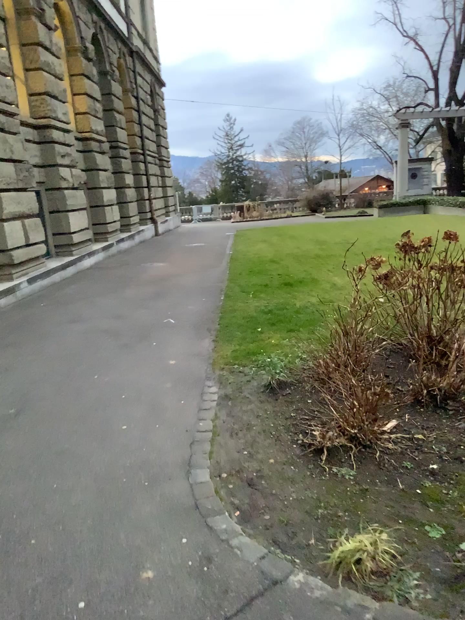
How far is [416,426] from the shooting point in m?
3.17

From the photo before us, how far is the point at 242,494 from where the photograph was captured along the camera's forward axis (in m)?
2.69

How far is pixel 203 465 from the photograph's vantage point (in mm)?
3004

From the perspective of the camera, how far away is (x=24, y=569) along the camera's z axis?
7.30 ft

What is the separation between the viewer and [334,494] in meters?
2.59

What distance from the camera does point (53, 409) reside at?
393cm

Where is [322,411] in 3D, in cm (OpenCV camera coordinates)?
(59, 71, 338)

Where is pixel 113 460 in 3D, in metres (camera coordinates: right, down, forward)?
(-0.71, 0.95, 3.11)

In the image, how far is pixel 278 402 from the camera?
3.78 m

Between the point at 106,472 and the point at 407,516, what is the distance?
1.65 meters

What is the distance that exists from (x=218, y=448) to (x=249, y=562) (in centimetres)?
105

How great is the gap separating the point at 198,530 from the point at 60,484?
3.07ft

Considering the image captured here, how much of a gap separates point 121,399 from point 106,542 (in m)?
1.74

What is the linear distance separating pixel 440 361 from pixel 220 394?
1655 mm

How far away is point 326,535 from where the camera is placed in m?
2.31

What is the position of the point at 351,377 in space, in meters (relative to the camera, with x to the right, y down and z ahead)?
(0.77, 0.48, 3.33)

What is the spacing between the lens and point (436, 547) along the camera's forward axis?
7.11 feet
